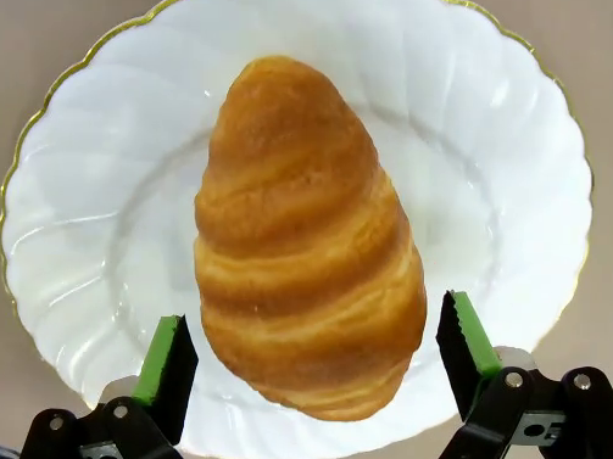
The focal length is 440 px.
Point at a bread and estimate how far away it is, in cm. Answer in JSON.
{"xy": [308, 262], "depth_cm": 10.5}
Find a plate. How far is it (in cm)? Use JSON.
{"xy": [471, 126], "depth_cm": 12.3}
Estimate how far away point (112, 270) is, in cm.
14.3
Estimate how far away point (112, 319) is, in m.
0.154
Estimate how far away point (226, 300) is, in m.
0.115
